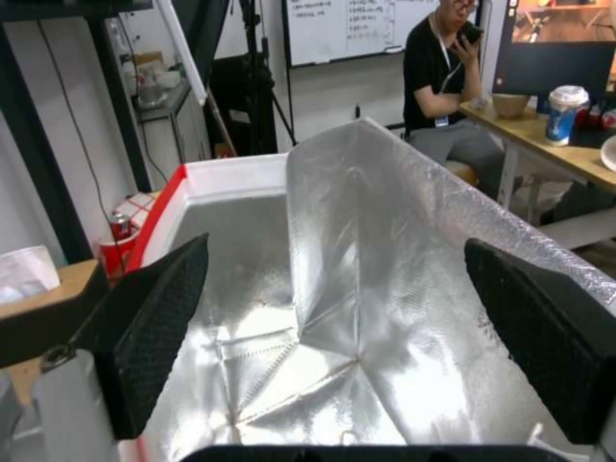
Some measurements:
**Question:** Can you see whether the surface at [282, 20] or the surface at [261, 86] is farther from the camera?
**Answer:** The surface at [282, 20] lies farther out.

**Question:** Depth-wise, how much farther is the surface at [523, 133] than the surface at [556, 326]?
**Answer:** It's 1.04 m farther away.

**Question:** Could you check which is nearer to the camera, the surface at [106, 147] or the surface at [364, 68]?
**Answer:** The surface at [106, 147] is nearer the lens.

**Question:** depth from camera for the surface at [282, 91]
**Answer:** Looks like 2.43 m.

